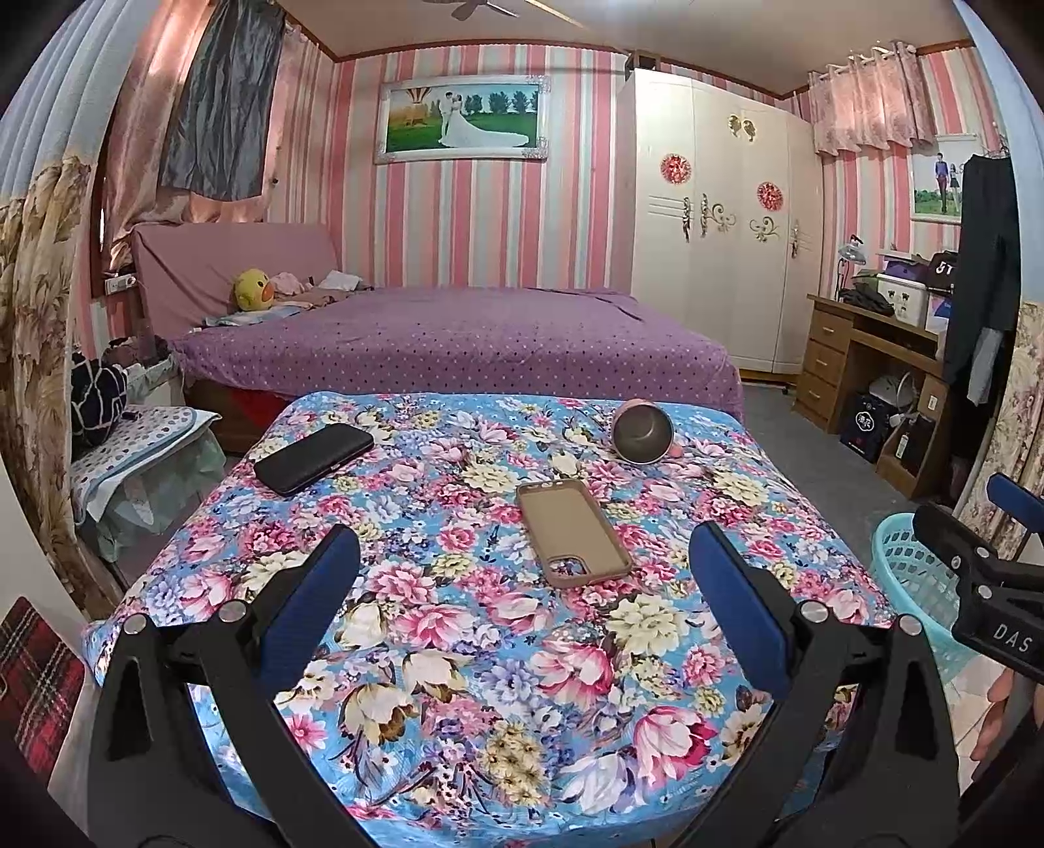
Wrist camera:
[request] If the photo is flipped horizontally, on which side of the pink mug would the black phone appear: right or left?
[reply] Right
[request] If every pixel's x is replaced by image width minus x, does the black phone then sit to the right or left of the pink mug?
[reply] Right
